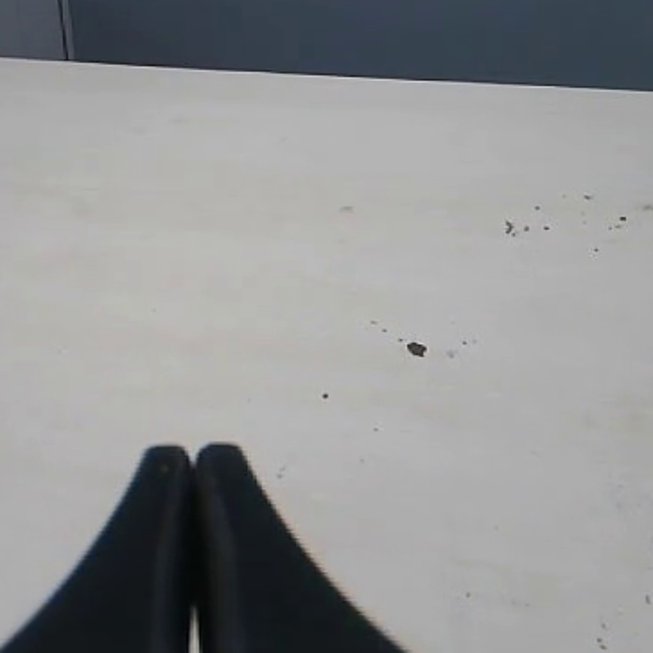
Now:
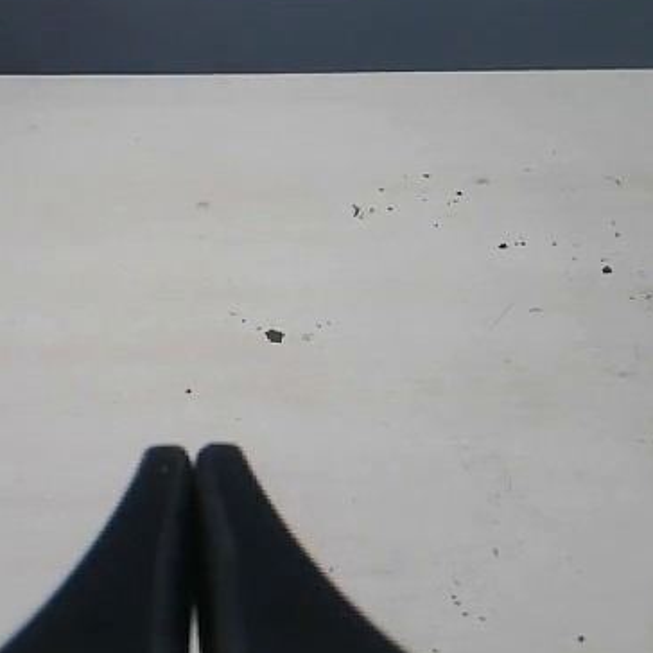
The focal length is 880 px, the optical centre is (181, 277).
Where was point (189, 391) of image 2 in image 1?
[325, 397]
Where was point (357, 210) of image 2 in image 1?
[511, 228]
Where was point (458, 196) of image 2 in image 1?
[621, 221]
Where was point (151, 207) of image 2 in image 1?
[293, 207]
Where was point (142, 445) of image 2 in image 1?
[276, 445]
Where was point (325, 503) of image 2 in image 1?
[464, 526]
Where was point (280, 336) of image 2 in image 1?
[423, 350]
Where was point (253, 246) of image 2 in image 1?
[397, 256]
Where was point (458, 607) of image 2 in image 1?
[604, 651]
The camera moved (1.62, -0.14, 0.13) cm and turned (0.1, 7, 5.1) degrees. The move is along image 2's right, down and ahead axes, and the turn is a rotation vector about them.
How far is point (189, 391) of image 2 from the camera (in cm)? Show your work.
Same point in image 1: (325, 397)
Lens distortion: small
With the camera's turn undone = (325, 397) rotated by (-0.1, -7, -5.1) degrees = (226, 389)
Parallax in x = 226 - 189 = 37 px
Pixels from centre = 226 - 181 = 45 px
Depth = (focal length × move right - pixels from centre × move ahead) / parallax = (880 × 1.62 - 45 × 0.13) / 37 = (1425.6 - 5.85) / 37 = 1419.75 / 37 = 38.4 cm
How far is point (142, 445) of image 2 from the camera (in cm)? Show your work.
Same point in image 1: (276, 445)
Lens distortion: small
With the camera's turn undone = (276, 445) rotated by (-0.1, -7, -5.1) degrees = (183, 441)
Parallax in x = 183 - 142 = 41 px
Pixels from centre = 183 - 181 = 2 px
Depth = (focal length × move right - pixels from centre × move ahead) / parallax = (880 × 1.62 - 2 × 0.13) / 41 = (1425.6 - 0.26) / 41 = 1425.34 / 41 = 34.8 cm
